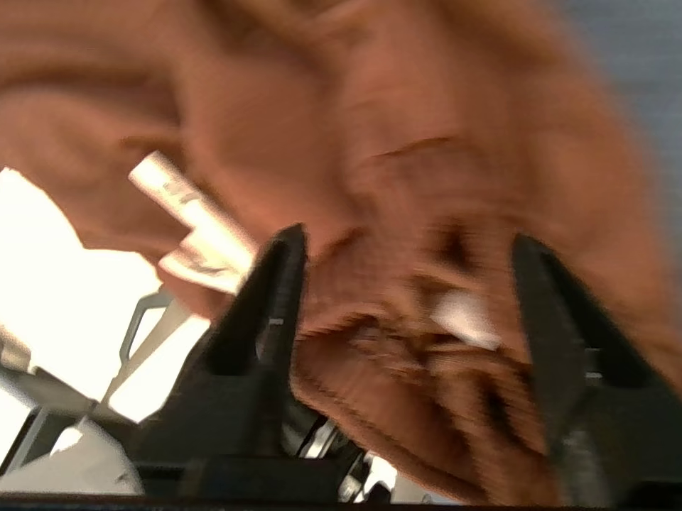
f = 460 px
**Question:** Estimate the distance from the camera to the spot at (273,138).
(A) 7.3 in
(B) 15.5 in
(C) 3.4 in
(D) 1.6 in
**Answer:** A

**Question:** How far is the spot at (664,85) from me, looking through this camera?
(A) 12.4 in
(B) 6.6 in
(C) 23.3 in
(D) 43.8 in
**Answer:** B

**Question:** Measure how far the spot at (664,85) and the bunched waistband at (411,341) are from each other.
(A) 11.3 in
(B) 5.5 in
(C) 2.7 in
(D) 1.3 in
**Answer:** B

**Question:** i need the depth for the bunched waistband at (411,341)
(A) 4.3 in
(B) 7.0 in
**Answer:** B

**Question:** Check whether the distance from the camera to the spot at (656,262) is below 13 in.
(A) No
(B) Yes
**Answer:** B

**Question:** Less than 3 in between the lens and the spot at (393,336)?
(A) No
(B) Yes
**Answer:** A

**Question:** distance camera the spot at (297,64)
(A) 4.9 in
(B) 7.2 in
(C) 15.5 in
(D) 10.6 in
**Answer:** B

